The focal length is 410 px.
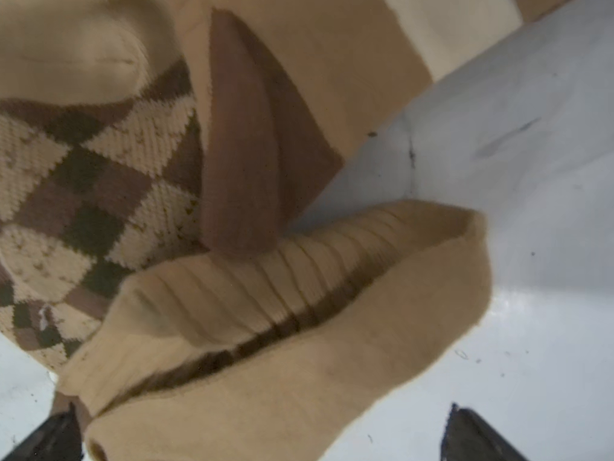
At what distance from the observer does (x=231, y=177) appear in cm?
9.2

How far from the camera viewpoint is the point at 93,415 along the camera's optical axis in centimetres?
11.0

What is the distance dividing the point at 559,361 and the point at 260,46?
0.397 ft

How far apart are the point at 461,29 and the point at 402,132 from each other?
0.093 ft

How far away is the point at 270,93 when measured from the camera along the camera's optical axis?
0.322 feet

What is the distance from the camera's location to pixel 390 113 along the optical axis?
10.4 cm

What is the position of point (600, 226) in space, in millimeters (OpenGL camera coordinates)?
(76, 2, -117)

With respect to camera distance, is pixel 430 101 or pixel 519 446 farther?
pixel 519 446

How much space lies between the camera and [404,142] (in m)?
0.12

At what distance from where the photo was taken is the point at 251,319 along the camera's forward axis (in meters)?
0.10

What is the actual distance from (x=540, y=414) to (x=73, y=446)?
135 millimetres

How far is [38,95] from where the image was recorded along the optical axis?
106 millimetres

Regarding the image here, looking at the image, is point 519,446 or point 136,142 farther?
point 519,446

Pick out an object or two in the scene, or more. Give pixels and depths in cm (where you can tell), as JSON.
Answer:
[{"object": "argyle sock", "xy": [72, 180], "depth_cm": 10.1}, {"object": "plain tan sock", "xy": [292, 380]}]

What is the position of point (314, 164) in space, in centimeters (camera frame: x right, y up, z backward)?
(0.1, 1.6, -10.3)

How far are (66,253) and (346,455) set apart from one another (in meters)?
0.12

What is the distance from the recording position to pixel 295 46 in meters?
0.10
